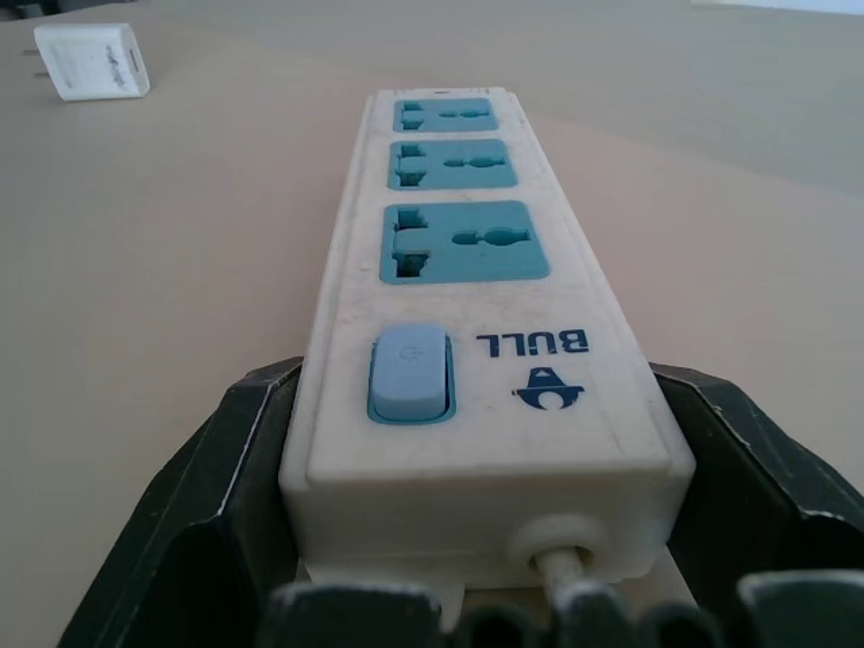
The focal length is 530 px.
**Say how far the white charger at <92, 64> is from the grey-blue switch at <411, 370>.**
340 mm

